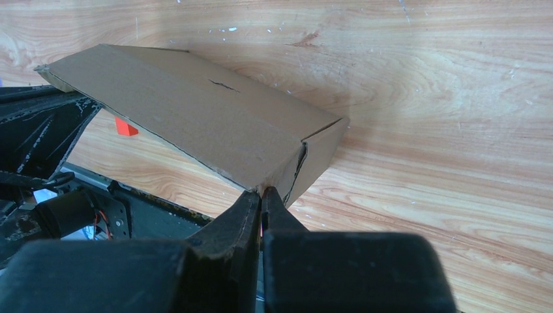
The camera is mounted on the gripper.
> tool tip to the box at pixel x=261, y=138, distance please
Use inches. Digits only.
1.1
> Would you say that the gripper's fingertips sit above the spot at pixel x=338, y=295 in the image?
yes
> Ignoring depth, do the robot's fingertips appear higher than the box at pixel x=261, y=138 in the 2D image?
no
